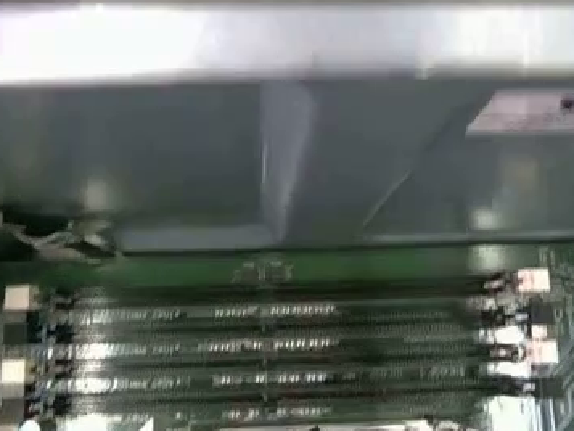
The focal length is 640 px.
which one is more distant point (285,242) or point (258,147)
point (285,242)
What is the distance between the camera and point (18,290)?
179 mm
Tell me the distance from the viewpoint to point (60,346).
188 mm
